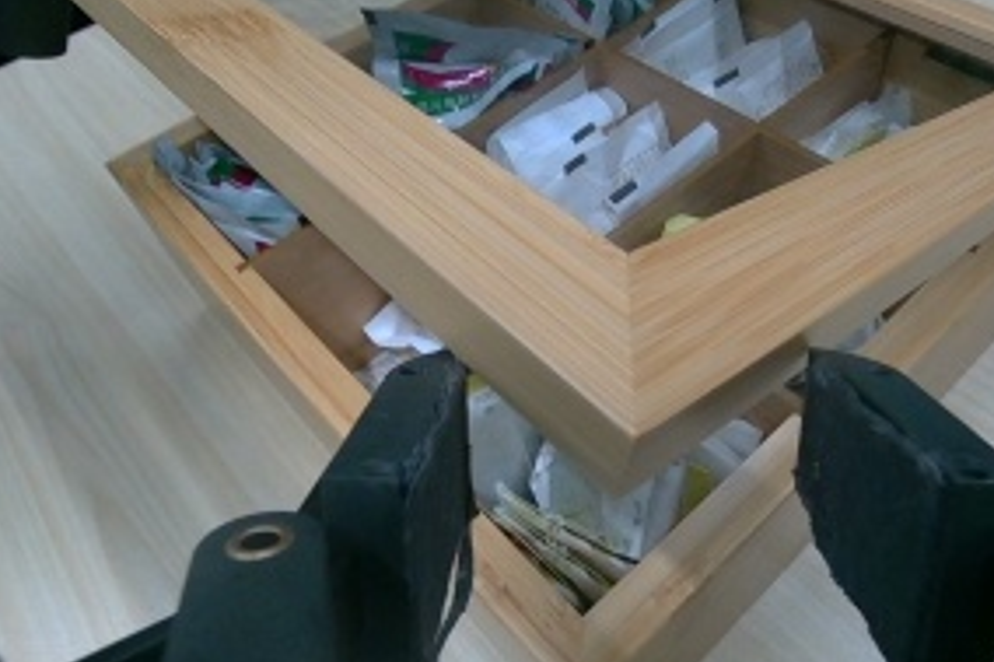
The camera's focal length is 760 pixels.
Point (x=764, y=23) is 6.2 cm above the work surface.
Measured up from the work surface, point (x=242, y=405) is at 0.0 cm.
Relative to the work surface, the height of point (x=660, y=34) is 7.1 cm.
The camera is 22.5 cm above the work surface.
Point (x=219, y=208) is 7.4 cm above the work surface.
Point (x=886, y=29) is 7.6 cm above the work surface.
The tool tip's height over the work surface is 13.0 cm.
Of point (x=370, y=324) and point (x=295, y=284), point (x=370, y=324) is lower.
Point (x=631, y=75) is 7.1 cm above the work surface.
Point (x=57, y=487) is 0.0 cm above the work surface.
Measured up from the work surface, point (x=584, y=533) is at 6.7 cm.
